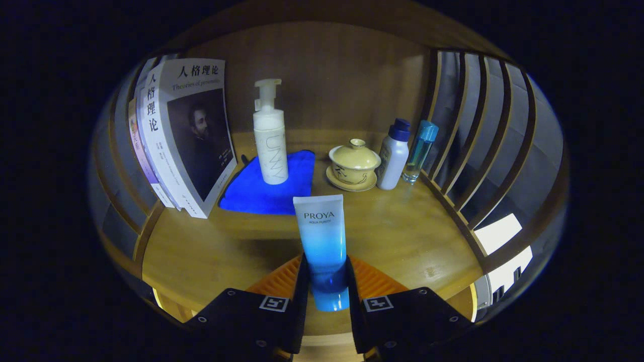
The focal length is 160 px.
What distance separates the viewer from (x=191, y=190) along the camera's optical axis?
16.1 cm

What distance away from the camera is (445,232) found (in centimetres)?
20.1

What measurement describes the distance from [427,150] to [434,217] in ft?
0.441

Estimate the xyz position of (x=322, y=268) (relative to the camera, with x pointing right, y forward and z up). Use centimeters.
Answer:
(-0.3, 11.6, -7.3)

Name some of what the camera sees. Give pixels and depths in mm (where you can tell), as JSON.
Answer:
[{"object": "clear teal-capped bottle", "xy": [420, 151]}, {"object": "fuzzy blue cloth", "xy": [251, 193], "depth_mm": 218}, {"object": "glazed lidded cup", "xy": [353, 163], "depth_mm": 227}, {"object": "soft blue-and-white tube", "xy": [322, 241], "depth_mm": 116}, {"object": "white pump bottle", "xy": [270, 138], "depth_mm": 196}, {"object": "wooden countertop", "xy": [402, 236], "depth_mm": 198}]

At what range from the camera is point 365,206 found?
0.796ft

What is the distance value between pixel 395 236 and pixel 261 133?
9.19 inches

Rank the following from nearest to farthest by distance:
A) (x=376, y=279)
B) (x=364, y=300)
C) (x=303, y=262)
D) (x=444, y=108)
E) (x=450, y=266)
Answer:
(x=364, y=300)
(x=376, y=279)
(x=303, y=262)
(x=450, y=266)
(x=444, y=108)

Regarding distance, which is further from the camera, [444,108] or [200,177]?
[444,108]

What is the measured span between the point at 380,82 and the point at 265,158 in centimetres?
25.6

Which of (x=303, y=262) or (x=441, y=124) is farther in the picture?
(x=441, y=124)

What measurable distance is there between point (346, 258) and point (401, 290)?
65mm

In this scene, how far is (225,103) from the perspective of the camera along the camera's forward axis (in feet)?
0.734

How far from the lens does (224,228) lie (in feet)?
0.619

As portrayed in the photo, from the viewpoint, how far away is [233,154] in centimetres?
29.1

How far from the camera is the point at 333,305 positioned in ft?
0.349

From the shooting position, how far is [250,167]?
272 mm

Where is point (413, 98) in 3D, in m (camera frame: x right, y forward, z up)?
(0.182, 0.258, 0.212)
